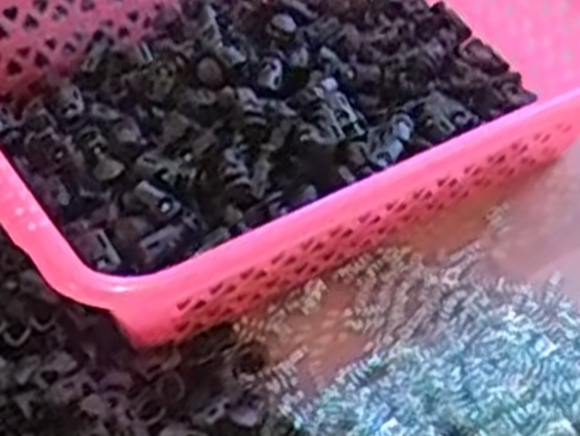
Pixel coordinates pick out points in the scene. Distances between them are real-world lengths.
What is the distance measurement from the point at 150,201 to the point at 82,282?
0.228ft

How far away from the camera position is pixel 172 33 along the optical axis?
536 millimetres

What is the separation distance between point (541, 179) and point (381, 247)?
0.326 ft

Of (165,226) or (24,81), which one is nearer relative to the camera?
(165,226)

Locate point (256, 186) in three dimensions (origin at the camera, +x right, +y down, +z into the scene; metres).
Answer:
(-0.014, -0.013, 0.448)

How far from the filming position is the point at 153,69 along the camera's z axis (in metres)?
0.513

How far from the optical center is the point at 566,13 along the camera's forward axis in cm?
52.9

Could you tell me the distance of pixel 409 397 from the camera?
0.416 metres

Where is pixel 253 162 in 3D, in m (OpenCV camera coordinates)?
(-0.016, -0.024, 0.455)

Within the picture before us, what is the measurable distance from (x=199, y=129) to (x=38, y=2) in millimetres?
116

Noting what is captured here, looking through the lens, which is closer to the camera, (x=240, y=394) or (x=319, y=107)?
(x=240, y=394)

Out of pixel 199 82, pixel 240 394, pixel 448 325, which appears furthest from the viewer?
pixel 199 82

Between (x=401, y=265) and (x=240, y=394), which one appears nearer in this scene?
(x=240, y=394)

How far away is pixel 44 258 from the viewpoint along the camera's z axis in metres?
0.383

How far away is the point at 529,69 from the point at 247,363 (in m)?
0.240

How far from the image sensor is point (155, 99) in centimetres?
50.0

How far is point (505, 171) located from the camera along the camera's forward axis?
1.630 feet

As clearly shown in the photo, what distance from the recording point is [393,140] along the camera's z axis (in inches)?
18.64

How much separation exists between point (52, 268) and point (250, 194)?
0.321 feet

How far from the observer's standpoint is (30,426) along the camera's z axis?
0.384 meters

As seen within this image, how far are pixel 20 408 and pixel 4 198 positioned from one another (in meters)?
0.080

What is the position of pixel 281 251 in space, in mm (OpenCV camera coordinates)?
(-3, 14, 429)

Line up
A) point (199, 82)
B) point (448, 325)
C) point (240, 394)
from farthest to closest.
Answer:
point (199, 82)
point (448, 325)
point (240, 394)
